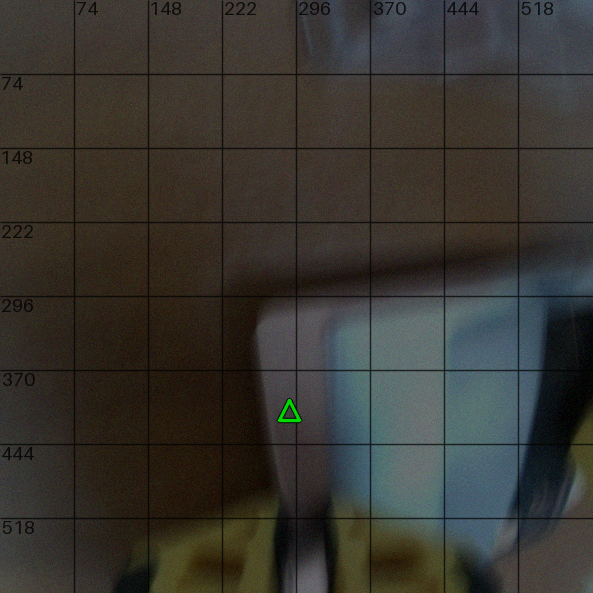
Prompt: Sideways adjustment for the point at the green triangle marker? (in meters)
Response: left 0.006 meters

